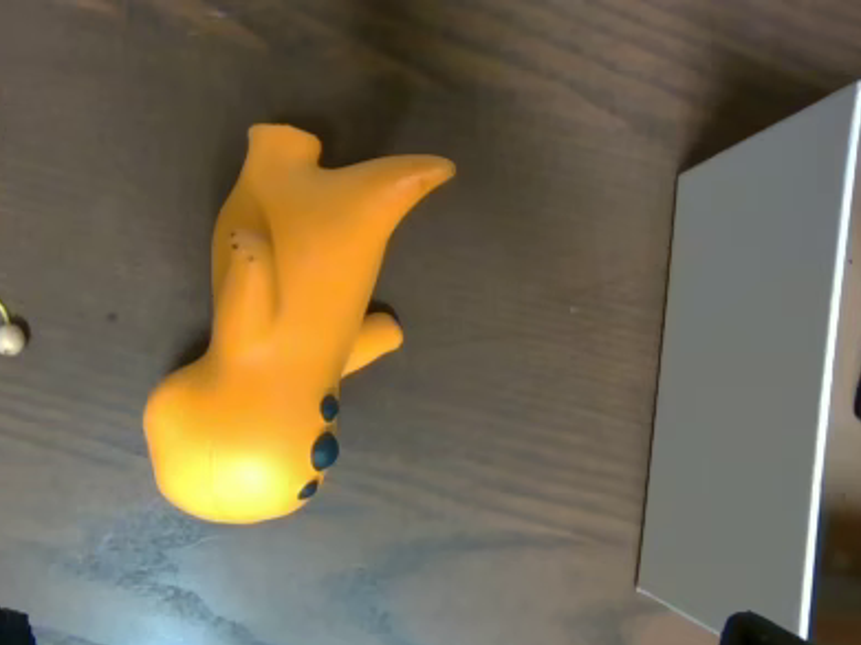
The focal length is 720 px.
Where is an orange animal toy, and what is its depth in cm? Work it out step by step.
Pixel: (243, 408)
Edges: (217, 521), (352, 165)
Size in pixels = sqrt((352 - 217)^2 + (521 - 165)^2) = 381 px
Actual size: about 13.0 cm
Distance from the camera = focal length * actual size / size in pixels = 720 * 13.0 / 381 = 24.6 cm
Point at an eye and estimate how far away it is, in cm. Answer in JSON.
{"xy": [327, 447], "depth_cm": 24.3}
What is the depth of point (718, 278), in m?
0.280
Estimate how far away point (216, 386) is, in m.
0.235
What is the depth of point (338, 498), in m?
0.301
